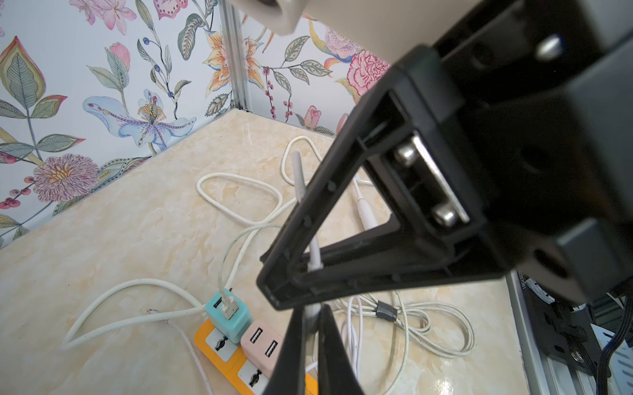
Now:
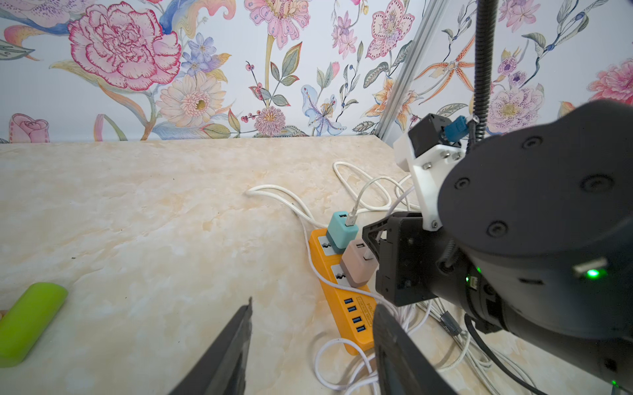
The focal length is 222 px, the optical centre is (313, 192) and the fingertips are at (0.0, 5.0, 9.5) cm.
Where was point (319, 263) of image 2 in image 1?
[223, 377]
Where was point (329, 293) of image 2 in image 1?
out of view
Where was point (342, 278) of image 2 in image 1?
[258, 381]
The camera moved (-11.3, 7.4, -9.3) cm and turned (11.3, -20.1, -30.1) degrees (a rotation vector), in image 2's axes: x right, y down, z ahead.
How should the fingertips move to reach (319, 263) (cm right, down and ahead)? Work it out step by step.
Same point in image 1: (223, 377)
Lens distortion: small
Without the rotation = (223, 377) rotated by (-11.3, 20.1, 30.1) degrees = (205, 369)
Parallax in x = 205 − 319 = -114 px
Pixels from centre = 205 − 313 = -108 px
Depth = (focal length × move right − pixels from centre × move ahead) / parallax = (222 × (-11.3) − (-108) × (-9.3)) / (-114) = (-2508.6 − 1004.4) / (-114) = -3513 / (-114) = 30.8 cm
Right of the camera ≈ 0.9 cm
Down from the camera ≈ 9.2 cm
From the fingertips = (right, down, depth) − fingertips = (0.9, 9.2, 30.8) − (0.0, 5.0, 9.5) = (0.9, 4.2, 21.3) cm
Between the fingers? no
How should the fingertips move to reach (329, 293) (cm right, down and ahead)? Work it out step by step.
Same point in image 1: out of view, so can't triangulate
Estimated depth ≈ 28.9 cm
Right of the camera ≈ 2.1 cm
Down from the camera ≈ 12.3 cm
From the fingertips = (right, down, depth) − fingertips = (2.1, 12.3, 28.9) − (0.0, 5.0, 9.5) = (2.1, 7.3, 19.4) cm
Between the fingers? no
